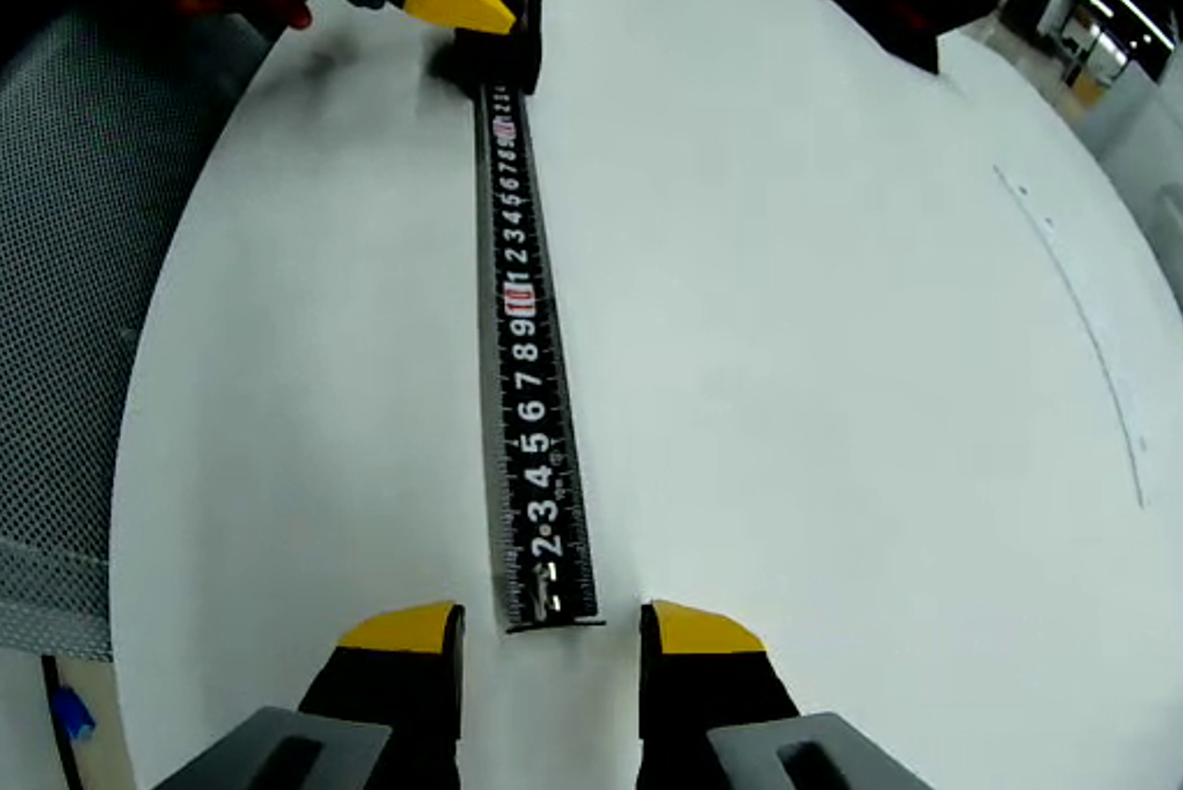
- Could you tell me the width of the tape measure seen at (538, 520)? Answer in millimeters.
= 25
